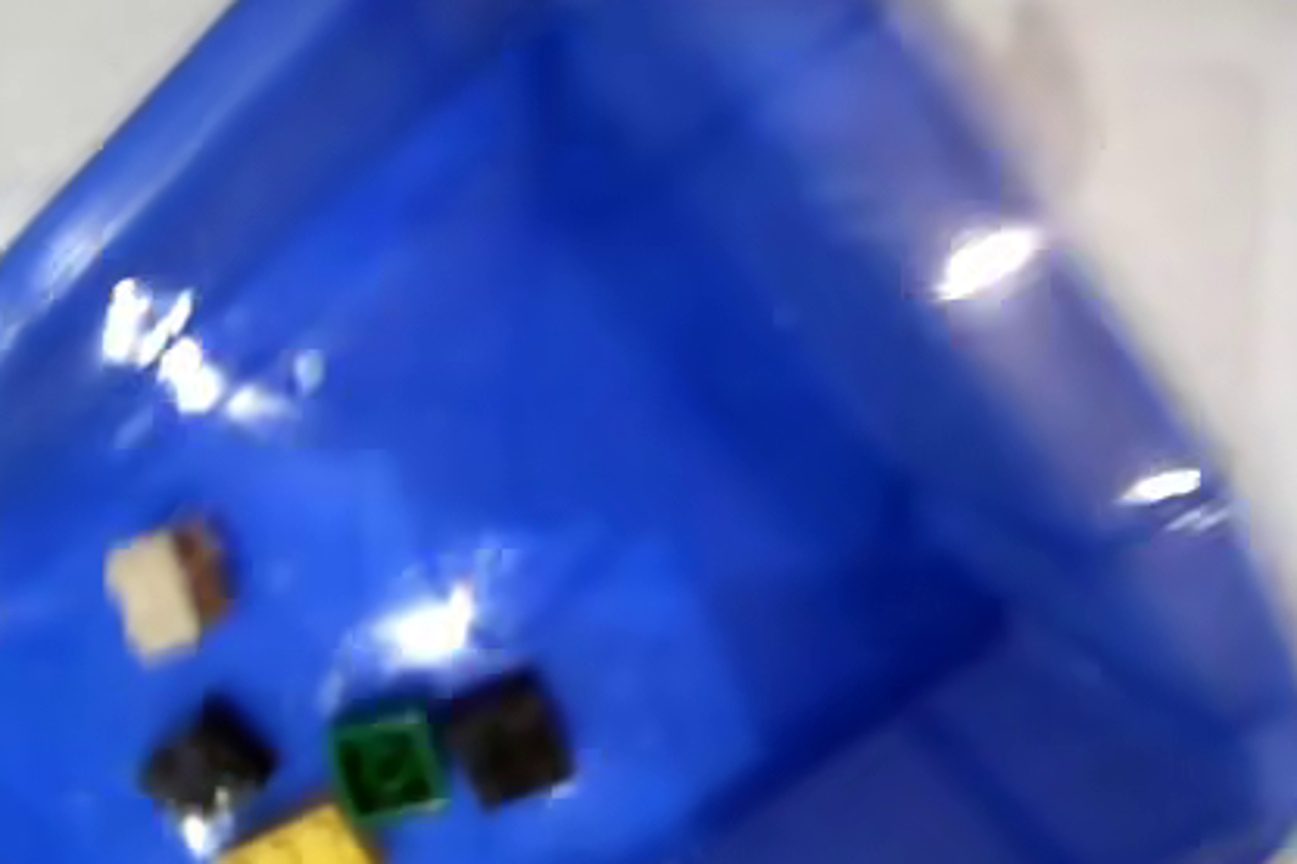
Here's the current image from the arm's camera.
(1) Because of the dark green lego at 388,762, which side of the frame is the safe lane, right or left?
Solution: Right.
(2) Were the dark green lego at 388,762 exchanged with an item placed at the very middle of the picture, in which direction, right or left, would the item be carried?
Solution: Left.
